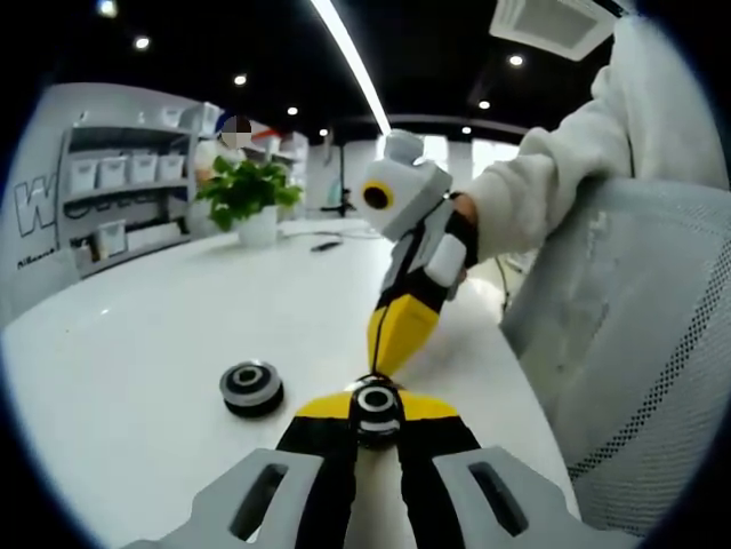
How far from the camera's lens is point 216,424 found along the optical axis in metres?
0.108

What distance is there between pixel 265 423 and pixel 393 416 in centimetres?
7.7

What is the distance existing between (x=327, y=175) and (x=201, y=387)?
5.252 meters

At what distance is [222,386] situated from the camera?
0.122 metres

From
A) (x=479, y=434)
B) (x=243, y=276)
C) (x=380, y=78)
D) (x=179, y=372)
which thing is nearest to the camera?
(x=479, y=434)

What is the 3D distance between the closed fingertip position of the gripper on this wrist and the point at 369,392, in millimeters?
13

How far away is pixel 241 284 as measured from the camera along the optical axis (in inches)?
14.30

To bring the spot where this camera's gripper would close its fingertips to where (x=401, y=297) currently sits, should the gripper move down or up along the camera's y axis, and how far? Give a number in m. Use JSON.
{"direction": "up", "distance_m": 0.048}

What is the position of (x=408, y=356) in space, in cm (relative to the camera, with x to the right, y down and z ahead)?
(2.2, 4.5, 13.9)

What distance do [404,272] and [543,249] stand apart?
0.182 m

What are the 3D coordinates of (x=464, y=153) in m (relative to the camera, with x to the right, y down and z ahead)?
(2.071, -2.843, 4.614)

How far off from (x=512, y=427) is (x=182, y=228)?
296.5 centimetres

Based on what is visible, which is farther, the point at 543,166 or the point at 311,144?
the point at 311,144

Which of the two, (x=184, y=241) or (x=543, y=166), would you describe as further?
(x=184, y=241)

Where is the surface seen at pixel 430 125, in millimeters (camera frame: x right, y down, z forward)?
(1296, -3453, 4477)

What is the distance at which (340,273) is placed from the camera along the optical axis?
0.421m

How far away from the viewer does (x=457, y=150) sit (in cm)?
462.1

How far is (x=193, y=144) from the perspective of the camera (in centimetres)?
164.5

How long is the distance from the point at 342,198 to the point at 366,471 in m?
2.197

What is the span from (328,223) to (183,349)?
51.72 inches

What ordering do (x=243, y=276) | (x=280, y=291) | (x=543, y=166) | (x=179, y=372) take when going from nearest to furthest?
(x=179, y=372)
(x=543, y=166)
(x=280, y=291)
(x=243, y=276)

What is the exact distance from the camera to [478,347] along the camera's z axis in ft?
0.656

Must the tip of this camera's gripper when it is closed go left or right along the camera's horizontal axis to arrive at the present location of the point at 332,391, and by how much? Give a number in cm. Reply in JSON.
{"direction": "left", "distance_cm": 3.0}

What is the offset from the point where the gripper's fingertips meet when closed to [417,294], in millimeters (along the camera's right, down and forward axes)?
(24, -51, 29)

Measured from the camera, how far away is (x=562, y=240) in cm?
20.0

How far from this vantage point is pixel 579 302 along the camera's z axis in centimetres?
16.1

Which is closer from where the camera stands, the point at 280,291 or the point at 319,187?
the point at 280,291
